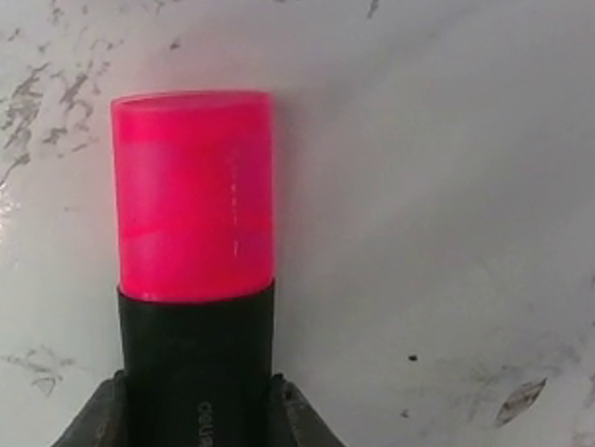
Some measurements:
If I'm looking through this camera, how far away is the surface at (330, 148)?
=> 14.3 cm.
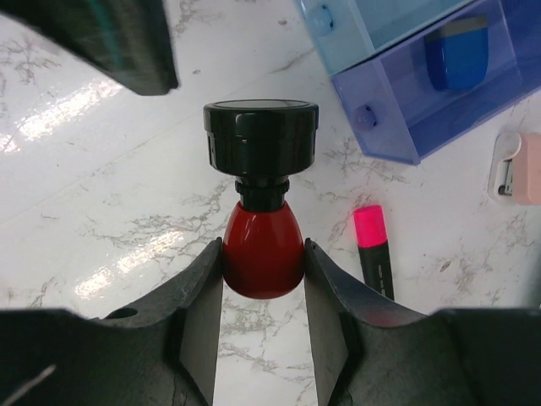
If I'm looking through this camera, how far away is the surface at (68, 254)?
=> 26.6 cm.
